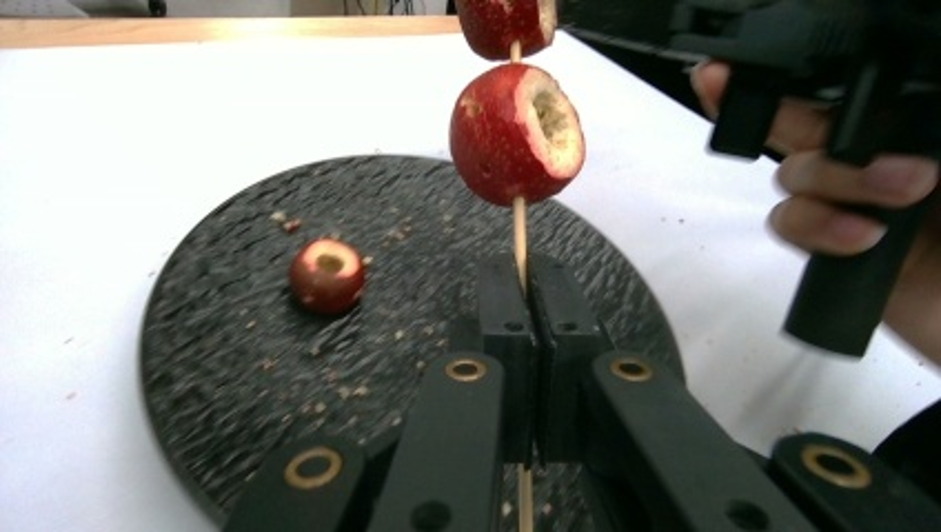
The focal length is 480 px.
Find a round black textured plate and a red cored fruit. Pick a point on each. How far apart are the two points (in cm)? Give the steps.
Round black textured plate: pixel (265, 373), depth ~ 16.6 cm
Red cored fruit: pixel (518, 138), depth ~ 8.3 cm
Difference across the image ~ 9.9 cm
Depth difference = 16.6 - 8.3 = 8.3 cm
Straight-line distance = sqrt(difference across the image**2 + depth difference**2) = sqrt(9.9**2 + 8.3**2) = 12.9 cm
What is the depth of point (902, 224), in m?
0.139
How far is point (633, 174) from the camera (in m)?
0.362
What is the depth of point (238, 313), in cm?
17.8
